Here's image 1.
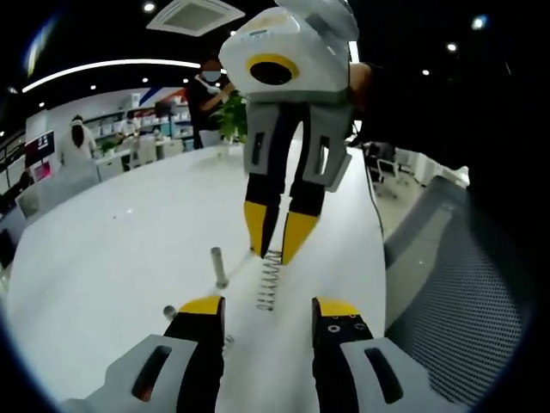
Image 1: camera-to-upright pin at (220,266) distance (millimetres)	197
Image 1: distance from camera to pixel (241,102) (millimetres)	692
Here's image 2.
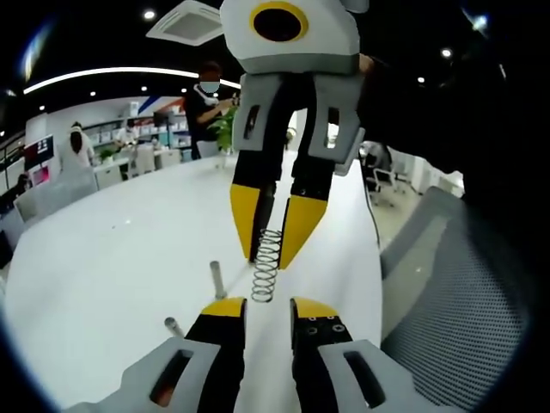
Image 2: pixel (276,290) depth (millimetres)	229
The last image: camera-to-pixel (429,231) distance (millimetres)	211
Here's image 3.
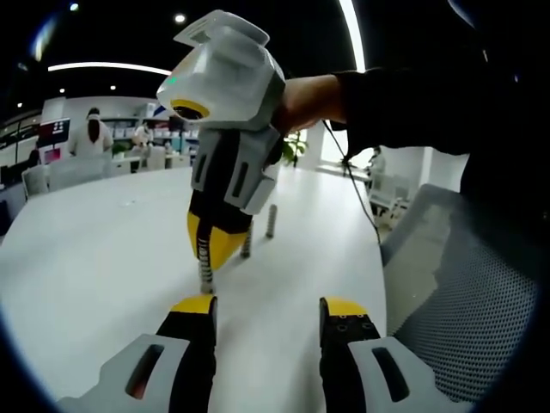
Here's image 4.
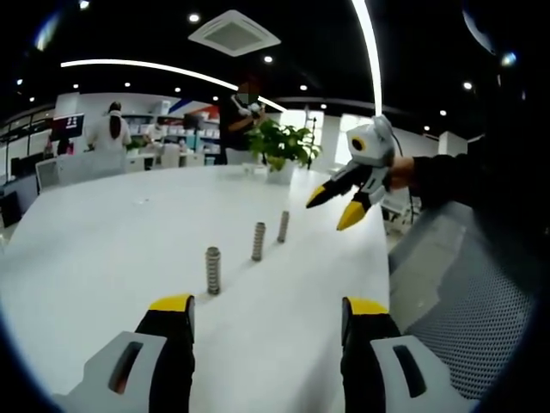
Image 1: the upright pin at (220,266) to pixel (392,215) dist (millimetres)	2334
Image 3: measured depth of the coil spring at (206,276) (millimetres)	165
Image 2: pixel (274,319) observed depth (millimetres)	188
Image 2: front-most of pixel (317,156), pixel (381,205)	pixel (317,156)
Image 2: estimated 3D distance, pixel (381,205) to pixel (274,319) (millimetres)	2928
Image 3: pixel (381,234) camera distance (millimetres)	2419
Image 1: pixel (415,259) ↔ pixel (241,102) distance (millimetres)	820
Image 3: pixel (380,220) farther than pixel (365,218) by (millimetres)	2428
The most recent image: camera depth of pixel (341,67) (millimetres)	2487
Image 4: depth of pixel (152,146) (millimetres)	2406
